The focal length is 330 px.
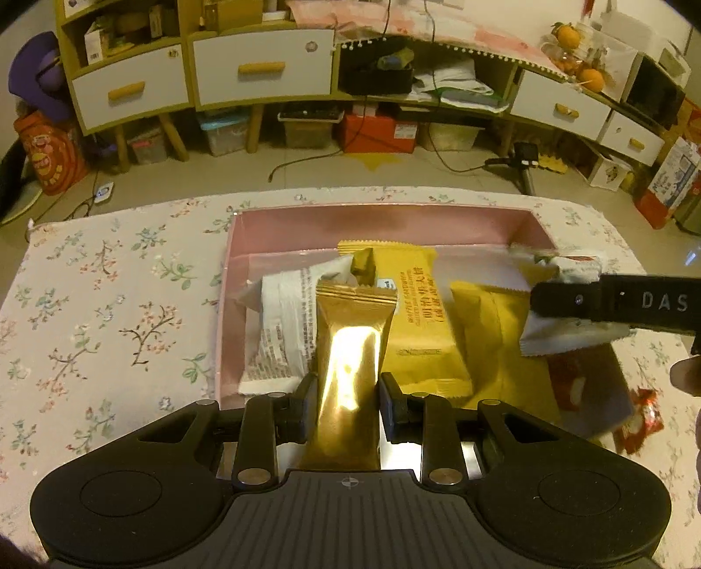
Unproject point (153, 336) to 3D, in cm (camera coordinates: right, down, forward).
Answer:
(-14.4, 2.4, 20.5)

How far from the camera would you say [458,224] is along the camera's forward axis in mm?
258

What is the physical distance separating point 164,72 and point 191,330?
31.94 inches

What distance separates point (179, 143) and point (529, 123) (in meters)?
1.115

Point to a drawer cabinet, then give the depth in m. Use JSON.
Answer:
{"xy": [262, 70], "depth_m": 0.660}

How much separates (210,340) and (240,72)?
78.1cm

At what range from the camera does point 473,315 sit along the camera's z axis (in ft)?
0.614

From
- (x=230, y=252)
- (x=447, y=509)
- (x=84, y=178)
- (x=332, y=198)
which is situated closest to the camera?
(x=447, y=509)

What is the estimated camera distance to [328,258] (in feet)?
0.827

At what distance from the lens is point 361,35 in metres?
0.613

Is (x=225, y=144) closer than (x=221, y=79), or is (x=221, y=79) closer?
(x=221, y=79)

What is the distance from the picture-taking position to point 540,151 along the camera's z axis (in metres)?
1.060

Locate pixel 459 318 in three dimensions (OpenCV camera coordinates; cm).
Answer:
(6.7, 0.9, 19.8)

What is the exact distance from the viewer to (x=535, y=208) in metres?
0.335

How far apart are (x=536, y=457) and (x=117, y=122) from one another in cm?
108.4

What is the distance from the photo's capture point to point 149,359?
0.196m

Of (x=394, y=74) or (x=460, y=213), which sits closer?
(x=460, y=213)

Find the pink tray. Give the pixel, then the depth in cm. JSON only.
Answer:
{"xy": [231, 262], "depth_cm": 19.5}

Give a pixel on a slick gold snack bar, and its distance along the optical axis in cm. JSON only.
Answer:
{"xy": [350, 345], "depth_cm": 14.0}

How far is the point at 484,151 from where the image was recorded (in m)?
1.011
